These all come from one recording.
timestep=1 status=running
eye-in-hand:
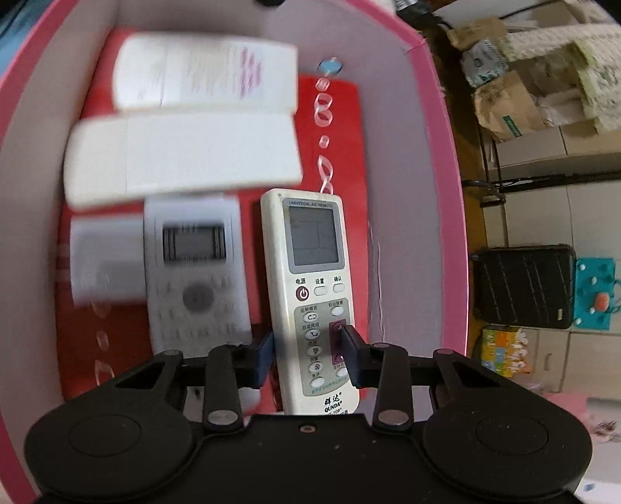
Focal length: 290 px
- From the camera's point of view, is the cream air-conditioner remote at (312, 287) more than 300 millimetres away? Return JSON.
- {"answer": false}
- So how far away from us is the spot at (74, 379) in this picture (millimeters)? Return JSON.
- {"answer_mm": 98}
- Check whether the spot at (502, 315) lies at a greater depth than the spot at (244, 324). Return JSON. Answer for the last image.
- {"answer": true}
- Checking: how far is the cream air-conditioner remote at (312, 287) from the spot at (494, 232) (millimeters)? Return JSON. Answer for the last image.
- {"answer_mm": 1521}
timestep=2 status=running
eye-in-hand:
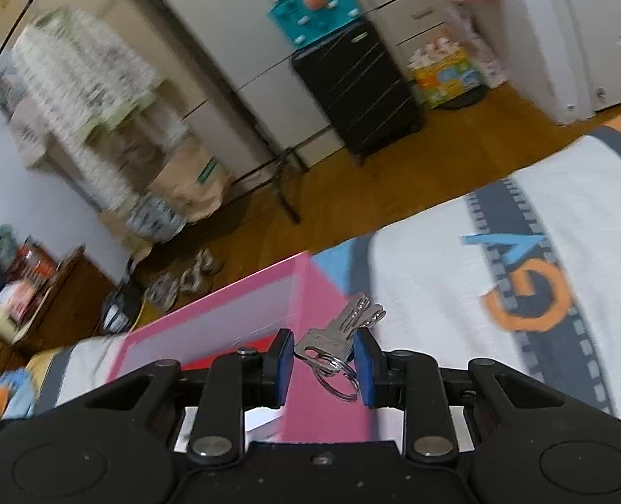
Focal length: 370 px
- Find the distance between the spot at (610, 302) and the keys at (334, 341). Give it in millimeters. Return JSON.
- {"answer_mm": 221}
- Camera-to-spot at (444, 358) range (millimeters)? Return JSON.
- {"answer_mm": 267}
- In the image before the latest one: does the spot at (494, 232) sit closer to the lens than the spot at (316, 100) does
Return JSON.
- {"answer": false}
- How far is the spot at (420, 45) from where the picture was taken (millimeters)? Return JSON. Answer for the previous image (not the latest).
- {"answer_mm": 147}
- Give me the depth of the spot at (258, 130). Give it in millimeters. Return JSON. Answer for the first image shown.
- {"answer_mm": 149}
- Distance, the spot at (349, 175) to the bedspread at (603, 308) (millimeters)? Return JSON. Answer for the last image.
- {"answer_mm": 1343}
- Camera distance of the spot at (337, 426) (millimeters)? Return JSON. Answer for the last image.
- {"answer_mm": 235}
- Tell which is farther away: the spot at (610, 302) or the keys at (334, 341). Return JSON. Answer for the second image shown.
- {"answer": "spot at (610, 302)"}
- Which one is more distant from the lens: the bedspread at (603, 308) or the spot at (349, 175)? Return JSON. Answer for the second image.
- {"answer": "spot at (349, 175)"}
